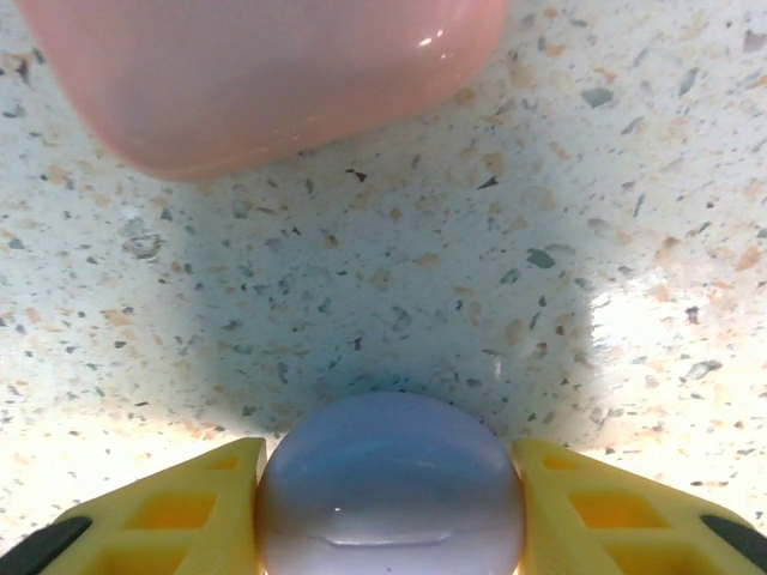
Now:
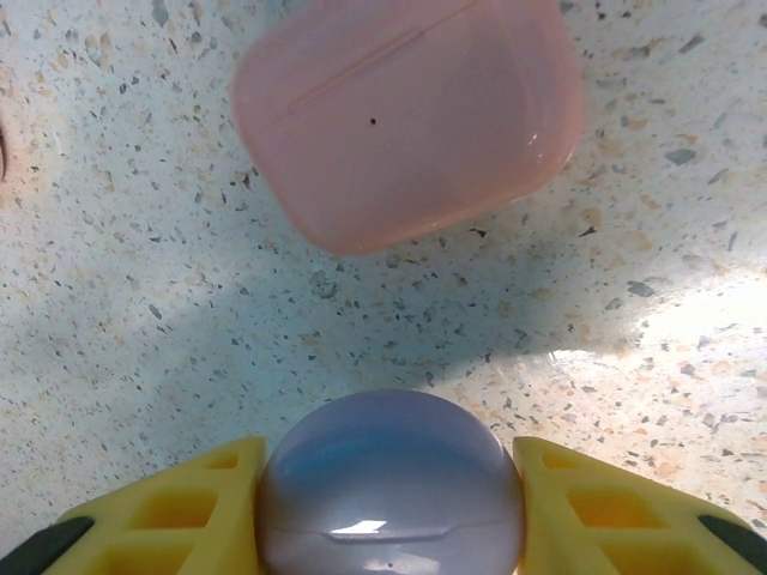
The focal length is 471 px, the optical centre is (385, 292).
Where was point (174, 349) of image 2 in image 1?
out of view
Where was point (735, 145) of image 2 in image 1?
[652, 90]
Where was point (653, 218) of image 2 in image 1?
[561, 171]
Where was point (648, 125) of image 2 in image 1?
[567, 52]
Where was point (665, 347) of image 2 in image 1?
[560, 331]
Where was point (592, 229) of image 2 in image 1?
[493, 180]
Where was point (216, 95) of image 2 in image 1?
out of view
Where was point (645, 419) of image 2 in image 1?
[531, 417]
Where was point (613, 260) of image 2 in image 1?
[513, 221]
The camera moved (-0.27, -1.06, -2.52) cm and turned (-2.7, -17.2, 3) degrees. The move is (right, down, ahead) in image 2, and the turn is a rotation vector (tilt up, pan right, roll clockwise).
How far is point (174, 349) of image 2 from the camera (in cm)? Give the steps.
Match in image 1: out of view, so can't triangulate
Depth by eye: about 15.4 cm
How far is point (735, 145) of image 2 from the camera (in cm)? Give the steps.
Match in image 1: (652, 90)
Lens distortion: small
Without the rotation = (652, 90) rotated by (2.7, 17.2, -3) degrees = (881, -18)
Disparity in y = -18 - 145 = -163 px
Pixels from centre = -18 - 292 = -310 px
Depth = (focal length * move down - pixels from centre * move ahead) / disparity = (471 * (-1.06) - (-310) * (-2.52)) / (-163) = (-499.26 - 781.2) / (-163) = -1280.46 / (-163) = 7.9 cm
